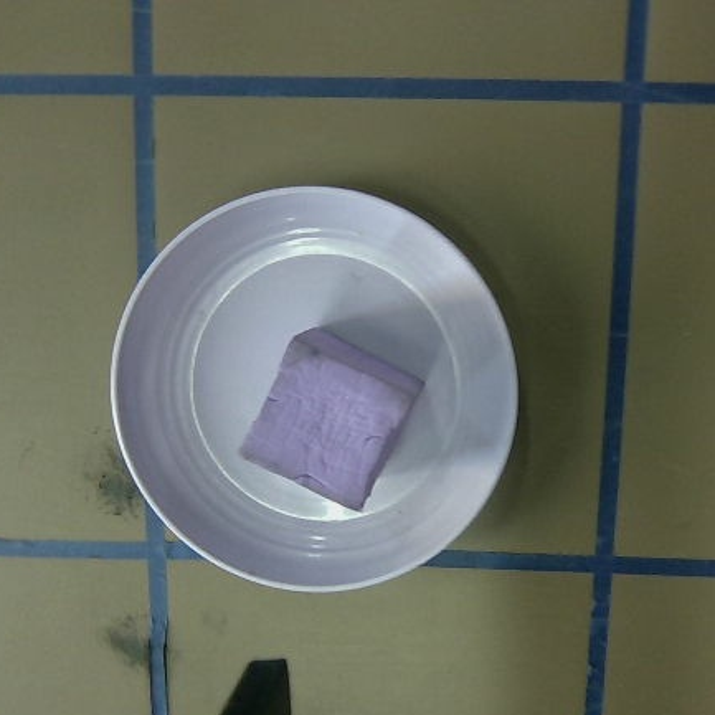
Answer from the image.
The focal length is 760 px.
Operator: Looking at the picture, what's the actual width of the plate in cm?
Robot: About 19.8cm across.
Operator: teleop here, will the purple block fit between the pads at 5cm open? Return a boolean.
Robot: False
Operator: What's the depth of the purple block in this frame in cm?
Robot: Roughly 35.7cm from the viewpoint.
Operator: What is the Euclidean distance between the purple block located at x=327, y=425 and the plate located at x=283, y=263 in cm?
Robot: Close to 8.9cm.
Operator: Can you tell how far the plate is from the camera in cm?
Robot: It's about 38.4cm away.
